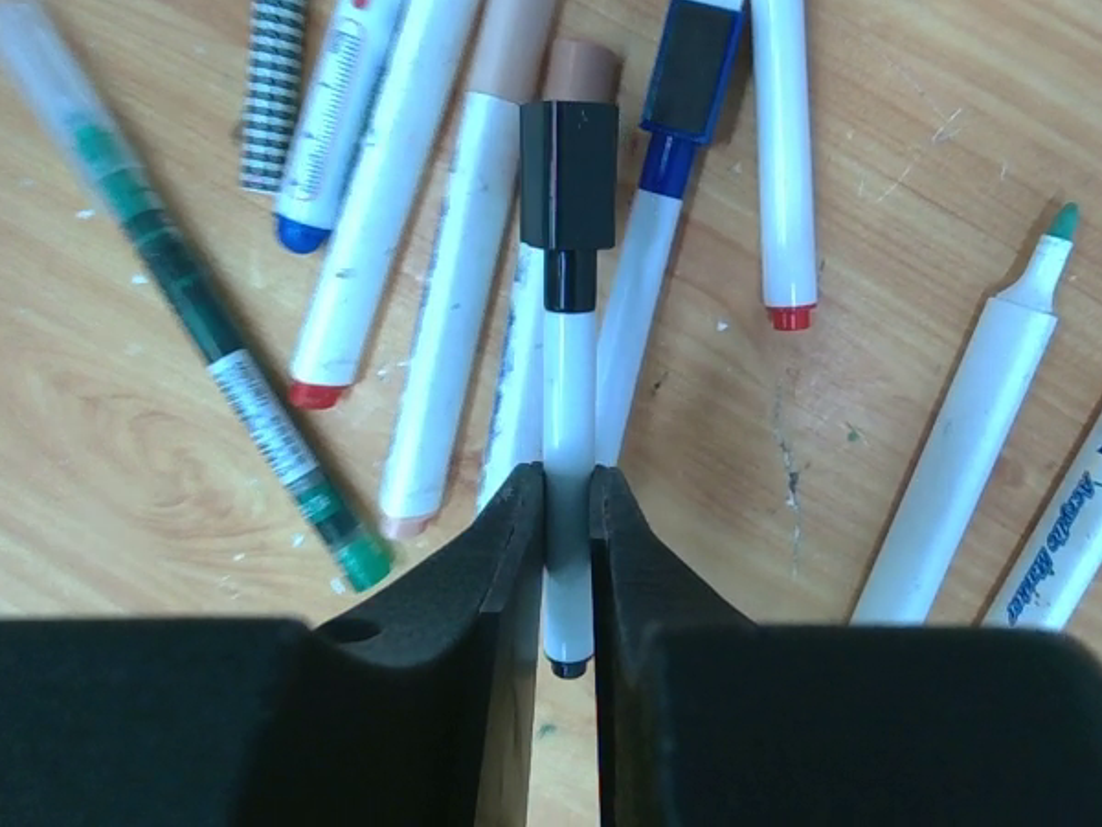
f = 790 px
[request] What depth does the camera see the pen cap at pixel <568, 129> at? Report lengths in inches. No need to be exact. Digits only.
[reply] 5
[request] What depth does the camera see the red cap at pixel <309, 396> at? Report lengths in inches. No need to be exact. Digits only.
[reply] 6
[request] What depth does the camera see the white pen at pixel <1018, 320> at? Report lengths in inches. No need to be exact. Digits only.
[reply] 6
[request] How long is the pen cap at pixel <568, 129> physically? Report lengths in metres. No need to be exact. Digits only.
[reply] 0.03
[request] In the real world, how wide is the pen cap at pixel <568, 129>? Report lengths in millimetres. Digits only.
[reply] 15
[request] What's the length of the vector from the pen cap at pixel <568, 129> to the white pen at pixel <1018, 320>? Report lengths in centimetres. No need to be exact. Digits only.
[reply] 9
